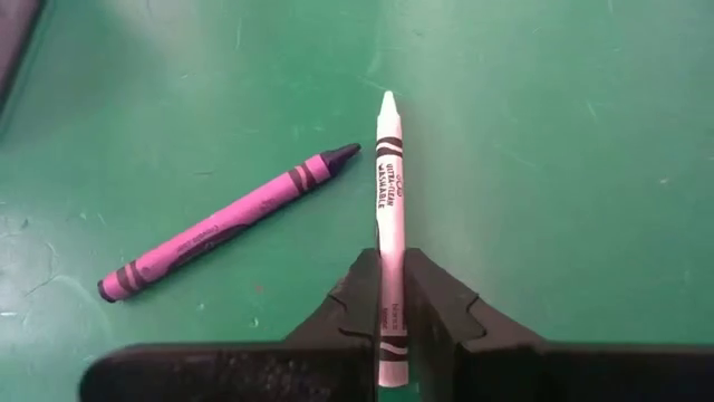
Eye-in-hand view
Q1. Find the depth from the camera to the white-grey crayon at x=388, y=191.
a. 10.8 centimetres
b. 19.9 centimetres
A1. a.

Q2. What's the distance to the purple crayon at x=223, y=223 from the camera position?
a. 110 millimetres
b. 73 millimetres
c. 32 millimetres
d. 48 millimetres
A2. a.

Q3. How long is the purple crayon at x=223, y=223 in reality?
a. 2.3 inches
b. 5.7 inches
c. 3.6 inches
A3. c.

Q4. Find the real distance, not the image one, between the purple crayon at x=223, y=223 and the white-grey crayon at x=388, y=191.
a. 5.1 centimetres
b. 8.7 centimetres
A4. a.

